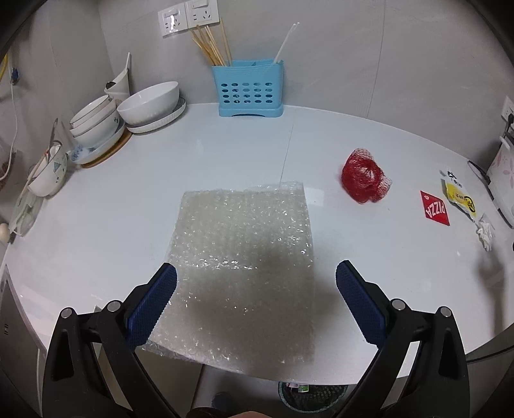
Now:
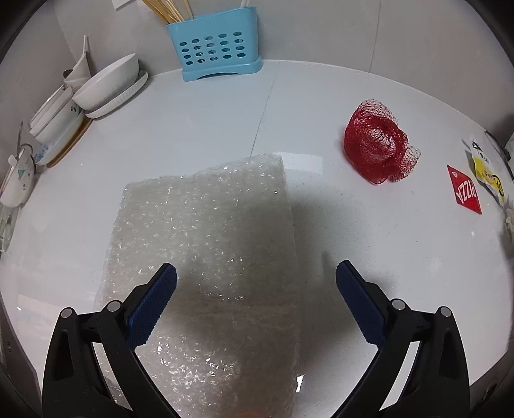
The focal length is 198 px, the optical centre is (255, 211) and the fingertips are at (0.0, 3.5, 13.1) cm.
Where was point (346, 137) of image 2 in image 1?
[343, 172]
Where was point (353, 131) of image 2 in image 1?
[348, 168]
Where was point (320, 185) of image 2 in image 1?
[321, 206]
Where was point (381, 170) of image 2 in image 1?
[364, 194]
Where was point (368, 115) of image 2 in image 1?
[359, 158]
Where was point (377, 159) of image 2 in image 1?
[362, 187]
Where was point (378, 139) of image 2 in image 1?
[363, 173]
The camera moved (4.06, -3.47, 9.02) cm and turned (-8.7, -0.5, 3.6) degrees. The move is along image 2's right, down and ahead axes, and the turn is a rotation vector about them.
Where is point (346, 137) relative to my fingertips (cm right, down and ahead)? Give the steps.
Match in image 1: (343, 172)
Lens distortion: too large to triangulate
Depth by eye: about 16.2 cm
Right of the camera: about 8.5 cm
Down from the camera: about -7.0 cm
From the fingertips = (right, down, depth) - fingertips = (8.5, -7.0, 16.2) - (0.0, 3.5, 13.1) = (8.5, -10.5, 3.1) cm
Between the fingers? no
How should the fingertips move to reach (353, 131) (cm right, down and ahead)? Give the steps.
Match in image 1: (348, 168)
Lens distortion: too large to triangulate
Depth by eye: about 15.0 cm
Right of the camera: about 8.7 cm
Down from the camera: about -7.1 cm
From the fingertips = (right, down, depth) - fingertips = (8.7, -7.1, 15.0) - (0.0, 3.5, 13.1) = (8.7, -10.6, 1.9) cm
Between the fingers? no
